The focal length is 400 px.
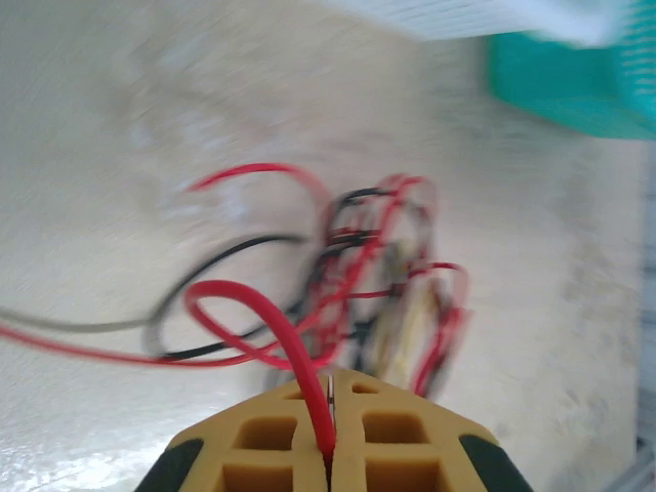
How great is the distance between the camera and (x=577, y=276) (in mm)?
419

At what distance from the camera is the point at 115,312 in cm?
16.9

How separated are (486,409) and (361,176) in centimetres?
22.7

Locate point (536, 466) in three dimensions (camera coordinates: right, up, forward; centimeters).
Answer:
(20.5, -21.6, 38.2)

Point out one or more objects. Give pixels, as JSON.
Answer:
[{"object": "red cable", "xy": [246, 296]}]

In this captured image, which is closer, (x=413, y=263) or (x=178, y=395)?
(x=178, y=395)

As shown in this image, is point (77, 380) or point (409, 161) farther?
point (409, 161)

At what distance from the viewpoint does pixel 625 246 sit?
49.4 centimetres

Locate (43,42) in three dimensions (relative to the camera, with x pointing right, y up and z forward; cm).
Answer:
(-10.8, 7.7, 15.2)

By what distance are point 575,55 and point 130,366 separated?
11.91 inches

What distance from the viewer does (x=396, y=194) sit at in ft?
0.86

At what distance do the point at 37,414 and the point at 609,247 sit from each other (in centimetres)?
54.8

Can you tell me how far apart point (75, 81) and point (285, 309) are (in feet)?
0.46

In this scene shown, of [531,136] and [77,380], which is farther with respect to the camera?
[531,136]

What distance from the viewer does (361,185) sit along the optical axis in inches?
9.65

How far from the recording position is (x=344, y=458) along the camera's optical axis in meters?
0.06

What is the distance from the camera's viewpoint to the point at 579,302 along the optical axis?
0.42 metres

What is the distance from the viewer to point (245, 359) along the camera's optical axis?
0.20 meters
